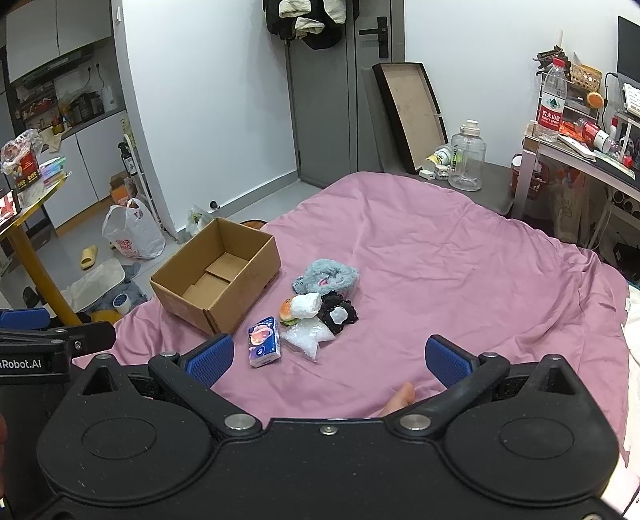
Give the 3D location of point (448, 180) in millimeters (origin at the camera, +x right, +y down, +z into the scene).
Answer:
(396, -277, 908)

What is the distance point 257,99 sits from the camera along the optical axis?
1.46 meters

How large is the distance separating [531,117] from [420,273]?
0.86 meters

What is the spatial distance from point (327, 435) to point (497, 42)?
127.0 centimetres

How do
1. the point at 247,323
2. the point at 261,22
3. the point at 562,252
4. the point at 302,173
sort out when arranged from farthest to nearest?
1. the point at 302,173
2. the point at 261,22
3. the point at 562,252
4. the point at 247,323

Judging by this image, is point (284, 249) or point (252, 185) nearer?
point (284, 249)

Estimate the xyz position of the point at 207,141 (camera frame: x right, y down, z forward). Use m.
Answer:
(-0.630, -0.633, 1.363)

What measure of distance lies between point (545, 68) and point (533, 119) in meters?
0.23

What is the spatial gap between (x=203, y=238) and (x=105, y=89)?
8.198 ft

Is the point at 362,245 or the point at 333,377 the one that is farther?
the point at 362,245

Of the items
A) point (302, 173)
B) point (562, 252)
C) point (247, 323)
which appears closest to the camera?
point (247, 323)

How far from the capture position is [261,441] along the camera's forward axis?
0.166 ft

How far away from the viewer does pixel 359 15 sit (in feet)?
3.37

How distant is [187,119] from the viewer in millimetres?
1218

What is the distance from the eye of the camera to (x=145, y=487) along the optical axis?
32mm

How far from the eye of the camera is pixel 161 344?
462 millimetres

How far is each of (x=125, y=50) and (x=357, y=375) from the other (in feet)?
4.92

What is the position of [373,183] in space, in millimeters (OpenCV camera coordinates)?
(125, -230, 824)

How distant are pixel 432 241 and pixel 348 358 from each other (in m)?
0.33

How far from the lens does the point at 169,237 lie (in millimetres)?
1529

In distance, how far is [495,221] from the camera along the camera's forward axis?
65.5 cm

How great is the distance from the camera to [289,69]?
148.5 centimetres

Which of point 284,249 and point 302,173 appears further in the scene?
point 302,173
